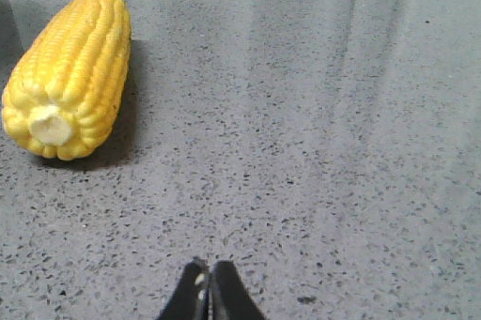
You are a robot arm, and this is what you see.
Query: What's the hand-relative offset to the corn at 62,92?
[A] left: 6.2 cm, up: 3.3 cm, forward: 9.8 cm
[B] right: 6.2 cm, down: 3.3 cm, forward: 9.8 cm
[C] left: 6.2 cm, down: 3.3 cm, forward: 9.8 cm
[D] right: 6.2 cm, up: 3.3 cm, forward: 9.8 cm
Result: A
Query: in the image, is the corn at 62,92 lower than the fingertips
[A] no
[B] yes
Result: A
